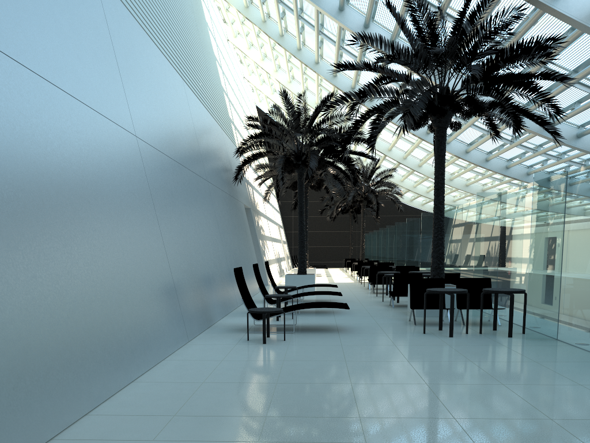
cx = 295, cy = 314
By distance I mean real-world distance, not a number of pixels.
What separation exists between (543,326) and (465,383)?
11.2 feet

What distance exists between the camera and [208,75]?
17.2 m

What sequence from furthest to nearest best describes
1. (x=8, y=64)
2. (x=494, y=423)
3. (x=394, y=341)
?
(x=394, y=341)
(x=8, y=64)
(x=494, y=423)

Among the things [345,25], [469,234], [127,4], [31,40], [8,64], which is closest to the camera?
[8,64]

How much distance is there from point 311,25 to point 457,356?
55.1 feet

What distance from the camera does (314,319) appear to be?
421 inches

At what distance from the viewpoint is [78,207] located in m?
5.26

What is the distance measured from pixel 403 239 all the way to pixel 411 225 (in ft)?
9.45

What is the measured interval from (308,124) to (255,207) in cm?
716

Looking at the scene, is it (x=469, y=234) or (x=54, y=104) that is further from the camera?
(x=469, y=234)

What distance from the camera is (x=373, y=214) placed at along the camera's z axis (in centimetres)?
4099

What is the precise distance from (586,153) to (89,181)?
1745 cm

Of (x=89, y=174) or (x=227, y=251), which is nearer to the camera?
(x=89, y=174)

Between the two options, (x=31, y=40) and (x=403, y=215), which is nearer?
(x=31, y=40)

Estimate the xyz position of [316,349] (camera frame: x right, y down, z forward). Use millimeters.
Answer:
(310, 512, 7410)

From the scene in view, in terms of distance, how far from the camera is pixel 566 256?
7818 millimetres

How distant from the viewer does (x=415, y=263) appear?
19246mm

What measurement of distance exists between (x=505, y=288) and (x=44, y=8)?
777 centimetres

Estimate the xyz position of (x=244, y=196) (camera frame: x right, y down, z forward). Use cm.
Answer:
(-197, -461, 1965)

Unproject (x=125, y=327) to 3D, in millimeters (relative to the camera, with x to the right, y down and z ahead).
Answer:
(-1947, 141, 5784)

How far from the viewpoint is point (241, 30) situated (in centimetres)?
2546

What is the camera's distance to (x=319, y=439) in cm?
390

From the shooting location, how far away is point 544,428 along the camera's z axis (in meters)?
4.10
